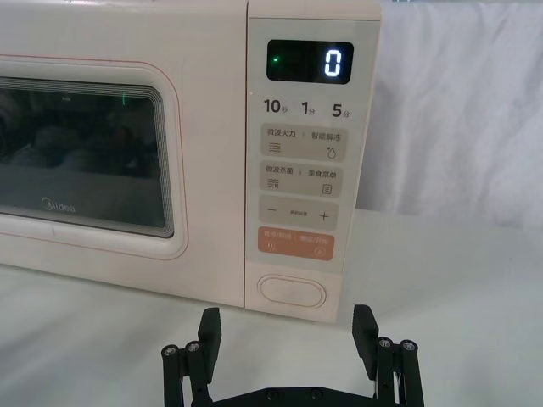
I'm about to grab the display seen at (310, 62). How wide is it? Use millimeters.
25mm or so.
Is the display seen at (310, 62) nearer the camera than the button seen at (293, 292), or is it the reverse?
The display, I think.
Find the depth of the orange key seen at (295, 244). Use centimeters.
Looks like 26.2cm.
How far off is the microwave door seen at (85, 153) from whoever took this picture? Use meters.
The depth is 0.275m.
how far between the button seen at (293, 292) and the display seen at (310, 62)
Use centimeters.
Looks like 17.8cm.
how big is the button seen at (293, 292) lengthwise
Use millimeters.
It's 57mm long.
